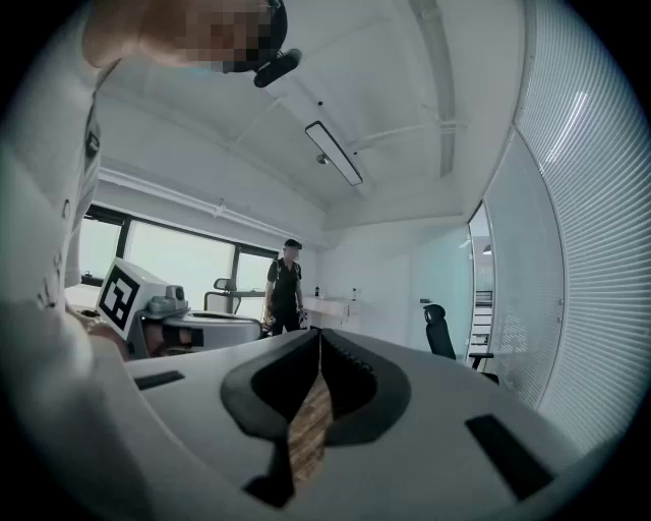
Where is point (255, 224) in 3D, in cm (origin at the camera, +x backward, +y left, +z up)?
(-215.4, 103.8, 47.9)

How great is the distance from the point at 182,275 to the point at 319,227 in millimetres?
3021

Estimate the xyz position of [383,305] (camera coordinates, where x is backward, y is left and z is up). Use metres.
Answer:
(-2.781, -1.138, -0.958)

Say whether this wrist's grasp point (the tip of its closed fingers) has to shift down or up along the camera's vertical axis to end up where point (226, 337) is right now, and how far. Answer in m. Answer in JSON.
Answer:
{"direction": "down", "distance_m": 0.029}

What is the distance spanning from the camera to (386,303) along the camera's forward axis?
2767mm

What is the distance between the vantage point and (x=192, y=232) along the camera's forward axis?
75.66 inches

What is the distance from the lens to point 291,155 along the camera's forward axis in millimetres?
2371

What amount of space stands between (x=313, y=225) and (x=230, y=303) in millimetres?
2480

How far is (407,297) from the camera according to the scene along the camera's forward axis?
2555mm

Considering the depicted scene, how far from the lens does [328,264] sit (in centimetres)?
366.5

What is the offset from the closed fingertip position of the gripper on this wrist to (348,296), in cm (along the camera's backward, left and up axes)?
(-312.6, -50.9, -82.1)

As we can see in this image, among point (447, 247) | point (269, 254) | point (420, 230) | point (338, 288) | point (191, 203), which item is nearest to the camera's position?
point (191, 203)

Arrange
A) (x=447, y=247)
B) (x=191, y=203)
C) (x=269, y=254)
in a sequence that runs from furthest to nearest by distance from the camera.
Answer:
(x=269, y=254) → (x=447, y=247) → (x=191, y=203)

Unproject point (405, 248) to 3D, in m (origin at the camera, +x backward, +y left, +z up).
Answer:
(-2.717, -1.525, 0.143)

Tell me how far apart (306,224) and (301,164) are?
129.4 centimetres

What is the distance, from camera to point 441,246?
2.33 m

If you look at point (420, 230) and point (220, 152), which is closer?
point (220, 152)

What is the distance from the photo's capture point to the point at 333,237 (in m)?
3.72

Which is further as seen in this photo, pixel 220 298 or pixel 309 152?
pixel 309 152

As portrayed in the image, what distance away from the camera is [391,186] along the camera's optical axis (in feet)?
10.15

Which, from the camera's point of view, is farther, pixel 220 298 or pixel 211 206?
pixel 220 298

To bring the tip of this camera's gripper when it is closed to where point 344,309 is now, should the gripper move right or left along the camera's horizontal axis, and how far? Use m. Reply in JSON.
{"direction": "right", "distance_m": 0.347}

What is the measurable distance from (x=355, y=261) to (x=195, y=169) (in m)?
3.24

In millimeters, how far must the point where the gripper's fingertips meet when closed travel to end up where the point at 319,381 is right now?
2190

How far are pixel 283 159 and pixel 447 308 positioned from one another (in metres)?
3.88

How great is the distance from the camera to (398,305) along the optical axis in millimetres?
2631

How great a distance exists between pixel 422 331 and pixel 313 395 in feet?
6.85
